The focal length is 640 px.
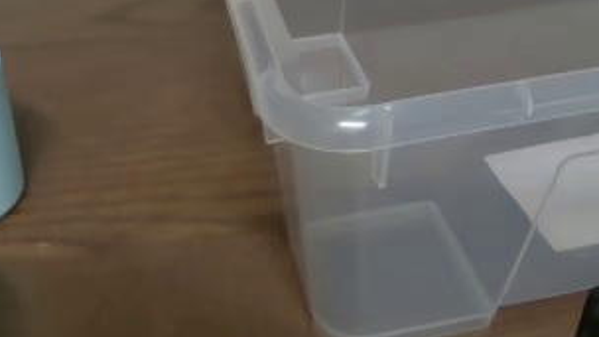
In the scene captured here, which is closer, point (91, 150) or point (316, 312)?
point (316, 312)

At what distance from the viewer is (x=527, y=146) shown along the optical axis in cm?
20.5

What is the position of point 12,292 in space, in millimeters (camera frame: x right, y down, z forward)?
(-137, 59, 304)

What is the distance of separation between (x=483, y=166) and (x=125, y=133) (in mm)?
248

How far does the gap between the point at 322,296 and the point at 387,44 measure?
0.234m

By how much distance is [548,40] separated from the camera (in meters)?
0.448

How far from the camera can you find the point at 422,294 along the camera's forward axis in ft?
0.849

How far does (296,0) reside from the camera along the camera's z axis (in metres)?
0.430

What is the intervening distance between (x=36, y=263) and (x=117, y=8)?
26.6cm

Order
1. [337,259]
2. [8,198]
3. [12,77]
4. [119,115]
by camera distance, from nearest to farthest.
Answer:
[337,259]
[8,198]
[119,115]
[12,77]

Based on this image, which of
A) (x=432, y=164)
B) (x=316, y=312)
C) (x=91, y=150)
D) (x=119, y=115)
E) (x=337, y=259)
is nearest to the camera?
(x=432, y=164)

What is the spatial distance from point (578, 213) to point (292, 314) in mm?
127

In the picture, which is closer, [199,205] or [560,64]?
[199,205]

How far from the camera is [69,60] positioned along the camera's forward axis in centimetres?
45.5

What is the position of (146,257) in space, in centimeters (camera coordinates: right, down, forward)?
(-7.6, 4.4, 32.0)

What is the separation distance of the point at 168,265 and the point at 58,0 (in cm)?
31.7

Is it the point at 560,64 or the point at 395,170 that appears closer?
the point at 395,170

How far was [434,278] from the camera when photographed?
0.252 meters

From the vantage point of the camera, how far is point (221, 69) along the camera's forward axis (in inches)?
17.39

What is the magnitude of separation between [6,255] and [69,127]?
0.342 ft

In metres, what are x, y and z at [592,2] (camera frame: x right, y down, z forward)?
(0.218, -0.124, 0.482)

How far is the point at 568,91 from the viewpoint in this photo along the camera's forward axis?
192 millimetres

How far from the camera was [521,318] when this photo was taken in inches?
11.46
